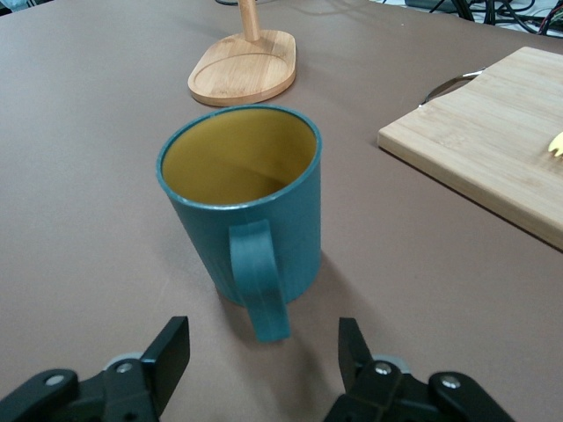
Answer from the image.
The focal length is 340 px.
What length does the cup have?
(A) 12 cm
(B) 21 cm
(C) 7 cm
A
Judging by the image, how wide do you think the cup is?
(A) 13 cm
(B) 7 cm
B
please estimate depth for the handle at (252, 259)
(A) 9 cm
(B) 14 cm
B
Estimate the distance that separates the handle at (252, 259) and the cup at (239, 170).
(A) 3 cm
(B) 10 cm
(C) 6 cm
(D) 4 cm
B
